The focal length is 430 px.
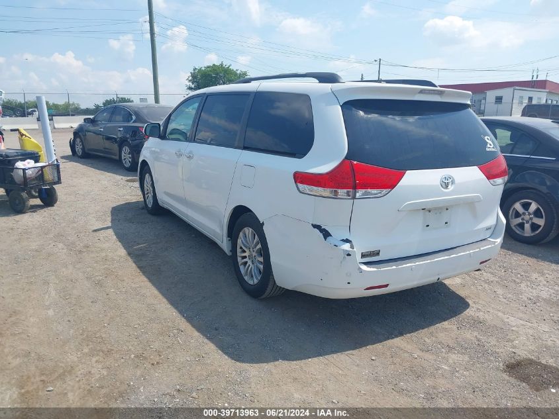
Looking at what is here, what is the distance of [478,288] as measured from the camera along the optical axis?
14.9ft

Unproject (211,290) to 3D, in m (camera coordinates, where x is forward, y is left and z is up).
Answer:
(4.33, 0.68, -0.81)

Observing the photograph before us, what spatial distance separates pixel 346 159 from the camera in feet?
10.3

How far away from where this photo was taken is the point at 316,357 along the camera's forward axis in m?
3.28

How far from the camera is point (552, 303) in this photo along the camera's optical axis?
4264 mm

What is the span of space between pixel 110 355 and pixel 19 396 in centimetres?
62

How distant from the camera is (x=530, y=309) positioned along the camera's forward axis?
4.13 meters

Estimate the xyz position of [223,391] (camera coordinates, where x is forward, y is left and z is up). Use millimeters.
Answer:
(2879, 371, -1206)

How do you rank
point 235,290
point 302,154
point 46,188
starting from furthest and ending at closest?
point 46,188 > point 235,290 > point 302,154

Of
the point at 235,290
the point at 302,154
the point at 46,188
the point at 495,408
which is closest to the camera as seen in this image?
the point at 495,408

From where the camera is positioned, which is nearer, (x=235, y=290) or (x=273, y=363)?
(x=273, y=363)

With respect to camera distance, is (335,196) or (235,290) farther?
(235,290)

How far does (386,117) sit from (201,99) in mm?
2639

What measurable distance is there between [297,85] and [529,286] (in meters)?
3.27

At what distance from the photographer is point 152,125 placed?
616cm

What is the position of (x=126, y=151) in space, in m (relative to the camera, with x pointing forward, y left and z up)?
(10.79, 3.79, 1.43)

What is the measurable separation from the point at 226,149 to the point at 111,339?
2047 millimetres

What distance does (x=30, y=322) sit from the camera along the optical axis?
12.2ft

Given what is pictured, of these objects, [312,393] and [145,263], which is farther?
[145,263]

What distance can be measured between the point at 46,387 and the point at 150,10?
22669 millimetres

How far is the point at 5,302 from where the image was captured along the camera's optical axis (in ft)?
13.3

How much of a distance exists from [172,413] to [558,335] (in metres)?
3.17

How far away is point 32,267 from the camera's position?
4.87 meters
